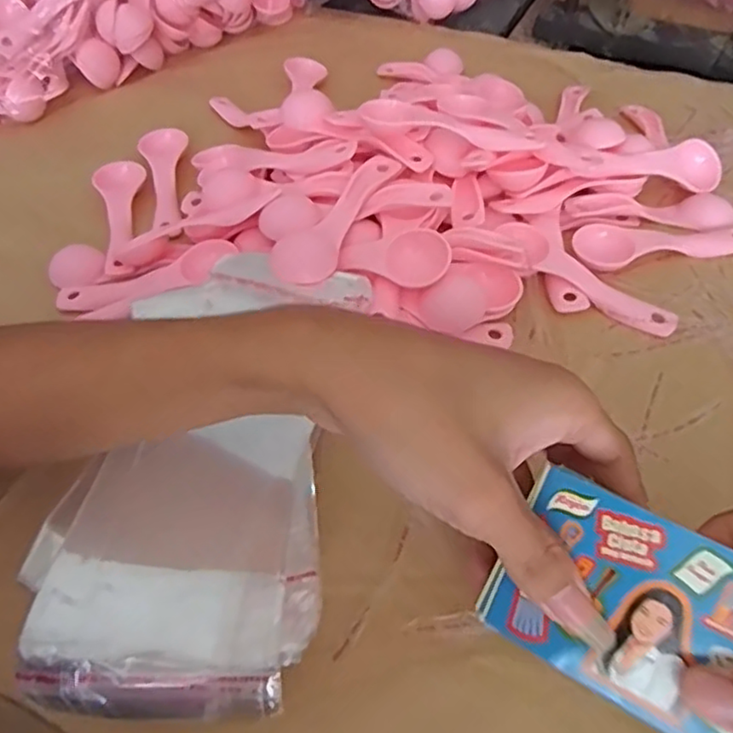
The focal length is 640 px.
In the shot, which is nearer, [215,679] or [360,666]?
[215,679]

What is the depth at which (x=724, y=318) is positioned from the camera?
1.186 feet

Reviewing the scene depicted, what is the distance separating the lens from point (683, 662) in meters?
0.211

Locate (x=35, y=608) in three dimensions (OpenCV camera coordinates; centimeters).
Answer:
(-12.1, 8.8, 23.0)

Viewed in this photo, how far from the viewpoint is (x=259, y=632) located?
22.2cm

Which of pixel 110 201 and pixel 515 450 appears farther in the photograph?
pixel 110 201

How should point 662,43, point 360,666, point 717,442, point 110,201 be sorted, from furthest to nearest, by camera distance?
point 662,43 → point 110,201 → point 717,442 → point 360,666

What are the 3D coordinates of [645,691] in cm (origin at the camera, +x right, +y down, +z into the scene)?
(9.0, 10.5, 21.5)

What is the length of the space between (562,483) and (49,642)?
0.189m

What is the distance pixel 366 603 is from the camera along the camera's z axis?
0.881 feet

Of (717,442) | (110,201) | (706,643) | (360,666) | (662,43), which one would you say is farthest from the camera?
(662,43)

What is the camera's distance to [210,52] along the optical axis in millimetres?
567

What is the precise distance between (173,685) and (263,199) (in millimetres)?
255

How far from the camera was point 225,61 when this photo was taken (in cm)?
56.0

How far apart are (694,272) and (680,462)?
0.134 metres

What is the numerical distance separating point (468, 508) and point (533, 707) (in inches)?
3.99

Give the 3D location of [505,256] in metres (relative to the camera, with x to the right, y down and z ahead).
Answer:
(0.079, -0.063, 0.365)

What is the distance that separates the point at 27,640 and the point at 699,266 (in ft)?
1.284

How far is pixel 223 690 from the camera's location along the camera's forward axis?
215 mm

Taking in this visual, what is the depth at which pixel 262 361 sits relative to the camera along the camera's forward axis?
20.3 centimetres

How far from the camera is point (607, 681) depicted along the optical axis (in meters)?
0.218

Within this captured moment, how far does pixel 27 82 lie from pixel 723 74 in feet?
1.888

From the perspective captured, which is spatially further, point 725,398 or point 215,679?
point 725,398
